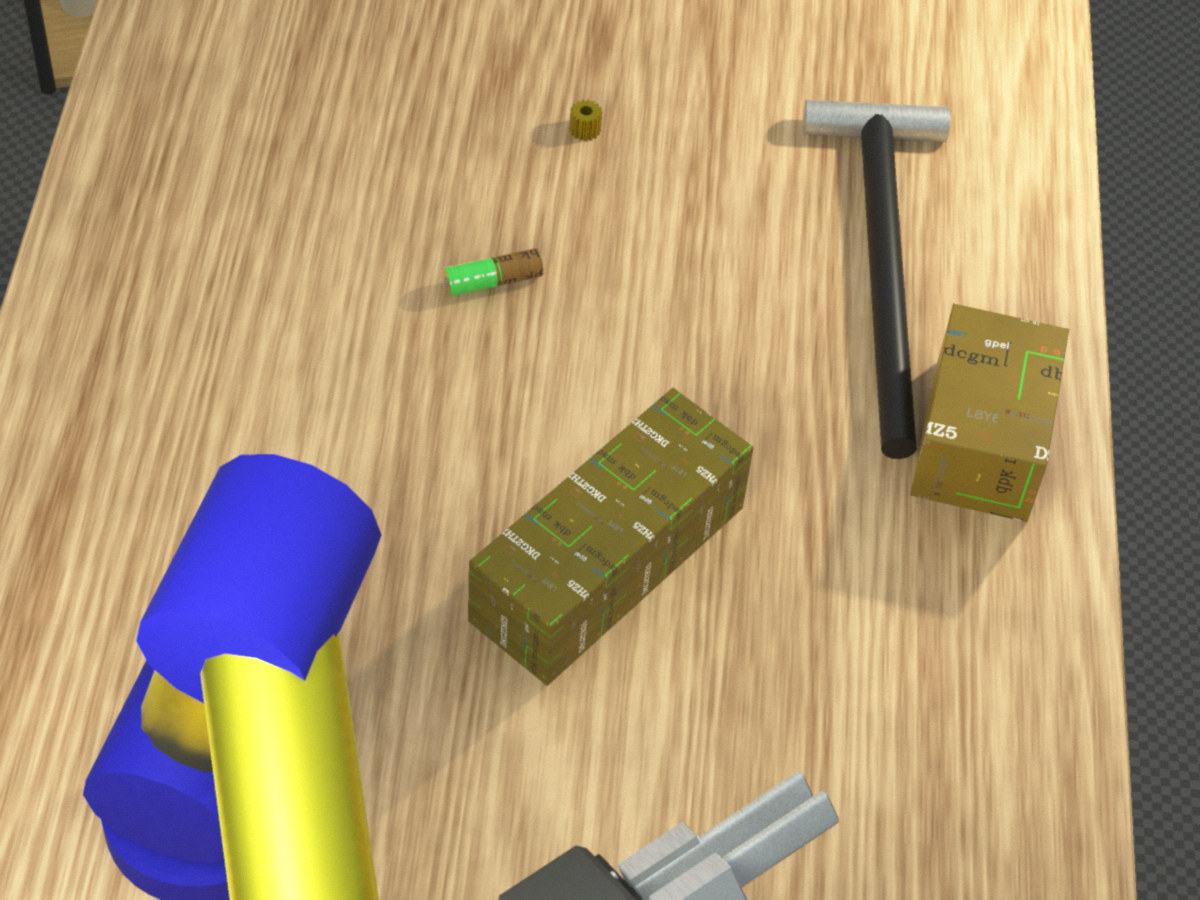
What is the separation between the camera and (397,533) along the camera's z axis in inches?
62.57

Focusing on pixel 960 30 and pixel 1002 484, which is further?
pixel 960 30

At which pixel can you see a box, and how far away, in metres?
[608,535], 1.510 metres

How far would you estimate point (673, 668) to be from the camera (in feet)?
5.046

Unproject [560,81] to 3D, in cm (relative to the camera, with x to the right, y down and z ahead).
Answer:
(-3.1, -28.8, 185.1)

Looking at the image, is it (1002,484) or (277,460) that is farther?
(1002,484)

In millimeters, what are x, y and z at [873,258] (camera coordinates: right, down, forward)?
(200, -140, 1732)

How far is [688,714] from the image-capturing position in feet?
4.981

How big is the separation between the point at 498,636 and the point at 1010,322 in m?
0.422

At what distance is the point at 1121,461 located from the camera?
2842mm

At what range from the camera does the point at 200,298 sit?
5.582 ft

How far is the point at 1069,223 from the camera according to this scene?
1791 mm

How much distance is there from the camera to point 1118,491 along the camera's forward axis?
9.235 ft

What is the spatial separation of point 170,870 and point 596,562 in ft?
1.059

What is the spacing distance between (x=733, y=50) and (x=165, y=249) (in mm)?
481

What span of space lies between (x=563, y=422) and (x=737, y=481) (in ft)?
0.478

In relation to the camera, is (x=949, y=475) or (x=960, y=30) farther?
(x=960, y=30)

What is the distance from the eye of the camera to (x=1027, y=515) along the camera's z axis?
63.61 inches
